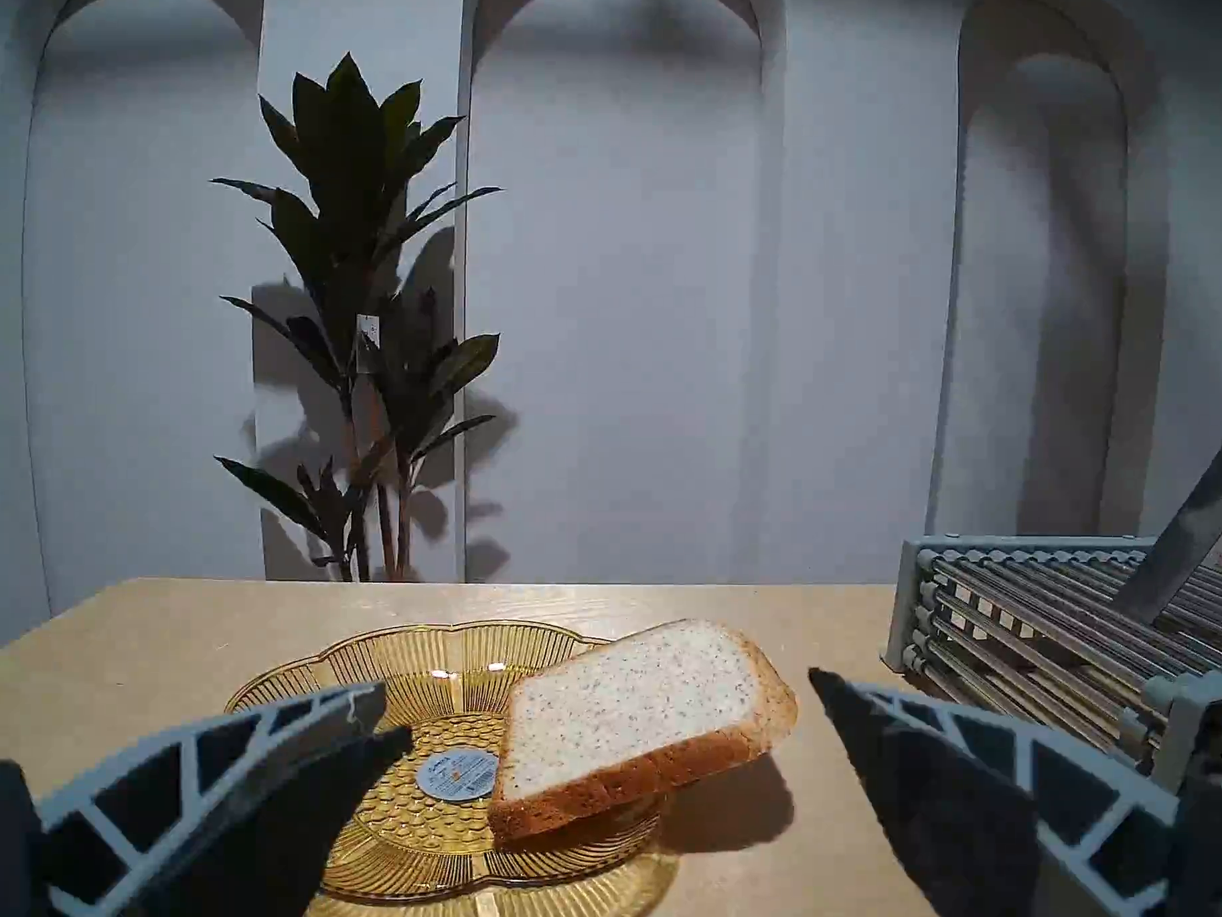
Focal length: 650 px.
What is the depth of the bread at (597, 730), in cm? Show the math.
True span ≈ 12.9 cm
Endpoints: (498, 766), (773, 668)
Span in the image = √((773 - 498)² + (766 - 668)²) = 292 px
Depth = focal length · true span / span in the image = 650 · 12.9 / 292 = 28.7 cm
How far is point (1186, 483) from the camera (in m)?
1.843
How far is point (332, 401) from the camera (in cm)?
154.3
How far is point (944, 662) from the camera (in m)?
0.368
